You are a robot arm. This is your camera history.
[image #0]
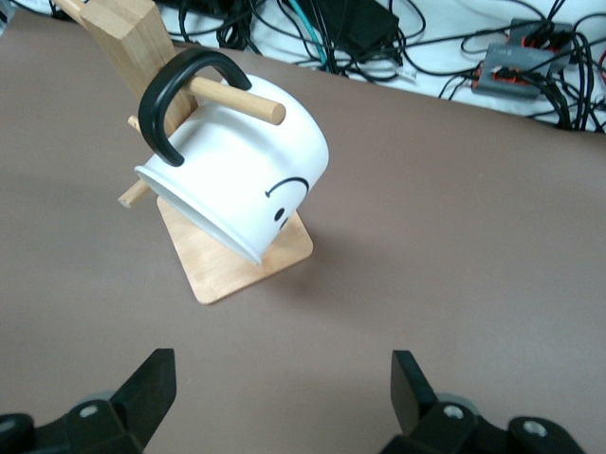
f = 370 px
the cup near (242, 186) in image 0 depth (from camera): 196 mm
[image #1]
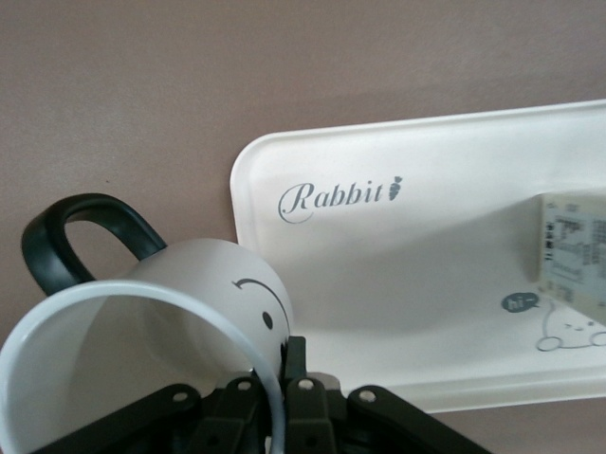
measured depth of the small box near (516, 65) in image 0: 524 mm
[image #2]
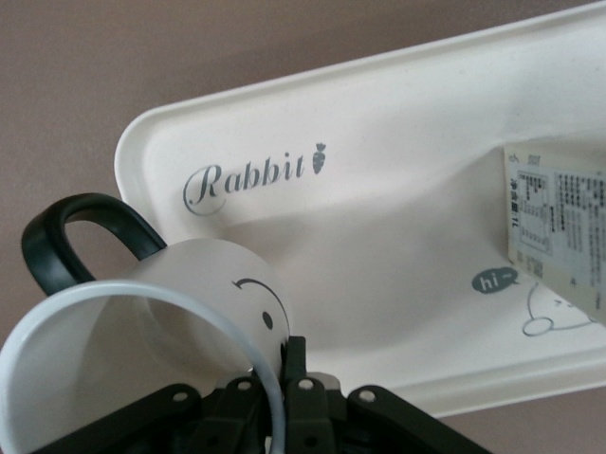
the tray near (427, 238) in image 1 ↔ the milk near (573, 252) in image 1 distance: 87 mm
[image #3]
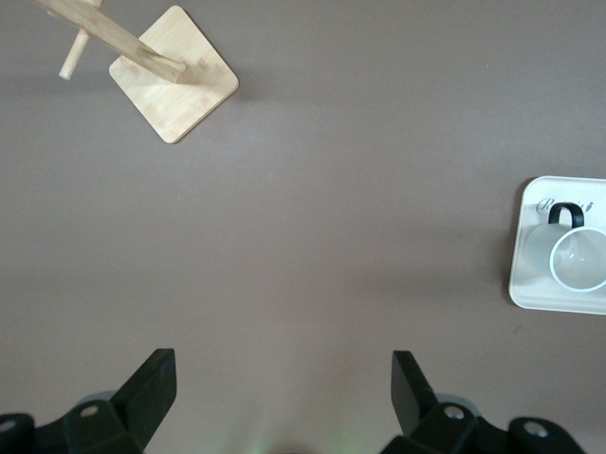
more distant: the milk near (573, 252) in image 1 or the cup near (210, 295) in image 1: The milk
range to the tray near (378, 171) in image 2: 211 mm
